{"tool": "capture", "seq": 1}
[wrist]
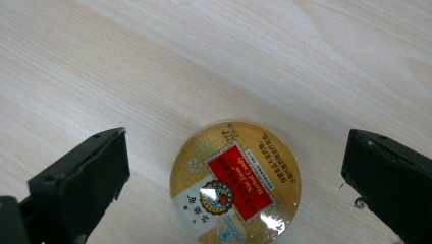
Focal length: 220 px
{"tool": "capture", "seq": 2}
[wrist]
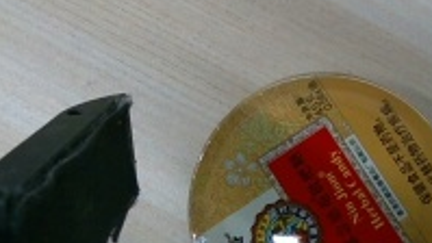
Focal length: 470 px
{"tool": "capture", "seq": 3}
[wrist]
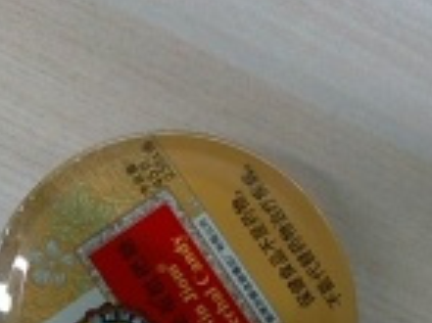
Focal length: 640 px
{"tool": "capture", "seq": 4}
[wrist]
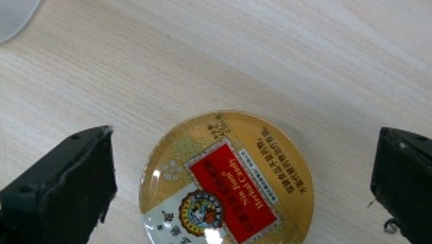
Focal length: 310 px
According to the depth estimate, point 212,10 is 6.2 inches from the camera.
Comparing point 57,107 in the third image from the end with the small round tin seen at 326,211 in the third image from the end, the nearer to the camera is the small round tin seen at 326,211 in the third image from the end.
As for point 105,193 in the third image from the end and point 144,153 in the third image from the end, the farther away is point 144,153 in the third image from the end.
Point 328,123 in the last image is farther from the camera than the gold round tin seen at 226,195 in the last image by 0.9 inches.
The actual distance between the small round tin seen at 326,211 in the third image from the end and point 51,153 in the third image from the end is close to 2.8 inches.
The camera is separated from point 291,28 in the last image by 6.1 inches.
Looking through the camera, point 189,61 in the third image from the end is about 5.9 inches away.
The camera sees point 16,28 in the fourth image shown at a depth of 6.3 inches.
